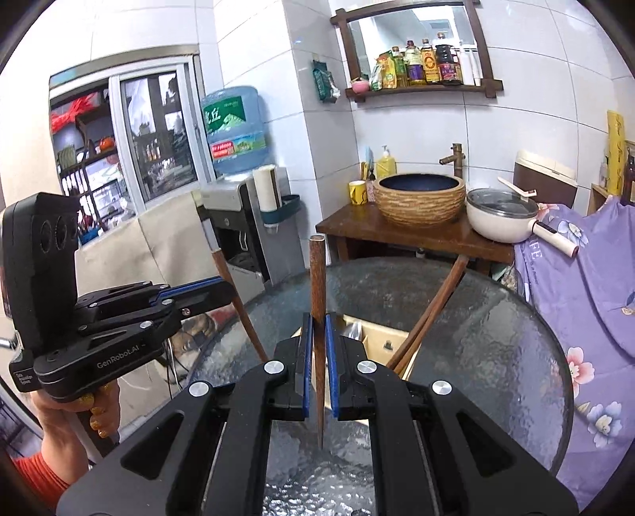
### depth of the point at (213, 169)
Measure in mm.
1141 mm.

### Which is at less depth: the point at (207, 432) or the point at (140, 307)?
The point at (207, 432).

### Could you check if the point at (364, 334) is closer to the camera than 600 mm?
Yes.

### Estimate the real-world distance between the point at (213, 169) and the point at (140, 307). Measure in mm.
1186 mm.

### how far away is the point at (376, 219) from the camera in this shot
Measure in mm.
983 mm.

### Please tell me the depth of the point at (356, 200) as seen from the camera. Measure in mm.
1188 mm.

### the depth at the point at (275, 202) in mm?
934 mm.

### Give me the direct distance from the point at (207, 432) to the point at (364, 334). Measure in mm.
262 mm.

